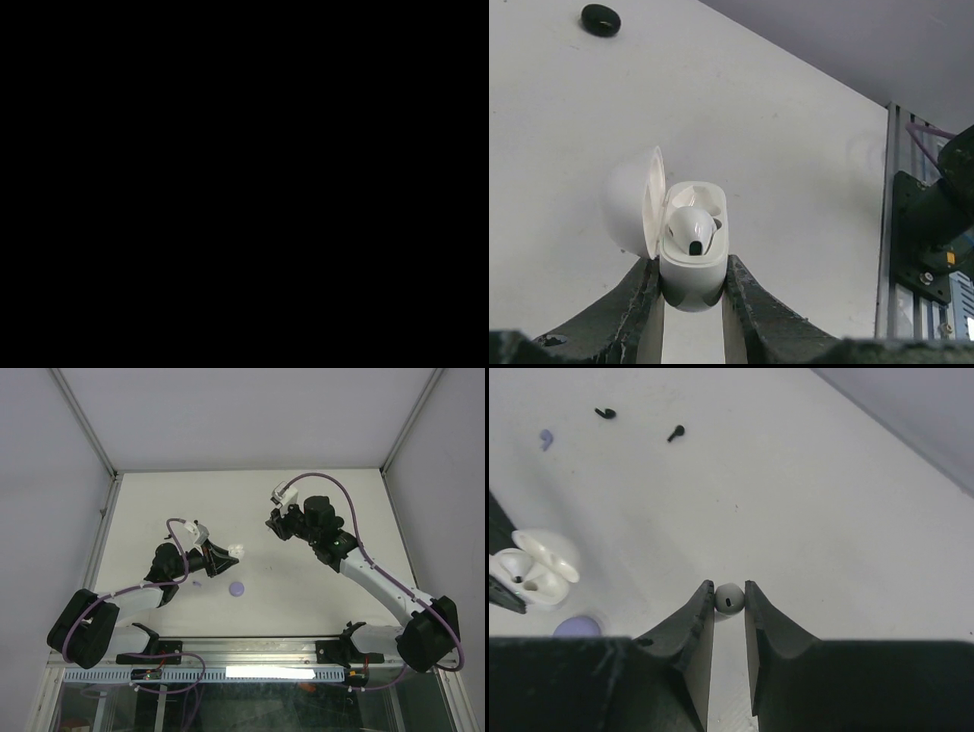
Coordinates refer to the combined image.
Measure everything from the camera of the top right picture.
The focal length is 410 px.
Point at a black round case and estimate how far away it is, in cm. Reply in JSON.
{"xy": [600, 20], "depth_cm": 49.7}
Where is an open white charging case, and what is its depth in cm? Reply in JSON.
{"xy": [693, 283], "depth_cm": 11.5}
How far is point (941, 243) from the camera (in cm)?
46.0
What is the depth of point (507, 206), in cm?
31.6
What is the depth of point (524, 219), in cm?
31.4
